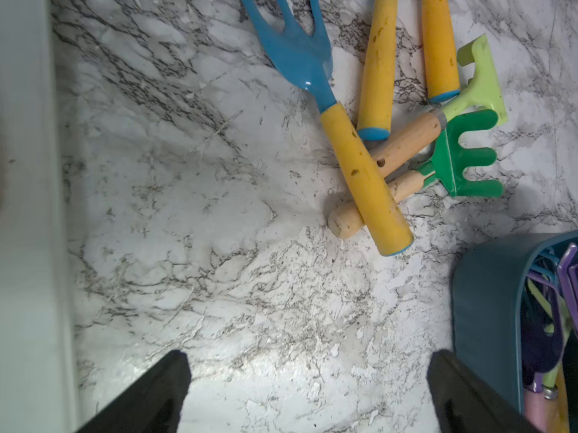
1. How much extra depth does point (415,60) have over point (30,420)?
8.9 centimetres
2. How much extra depth does point (390,333) have over point (177,275)?
6.1 centimetres
3. How much extra depth does point (380,147) have over point (423,396)?
11.0 centimetres
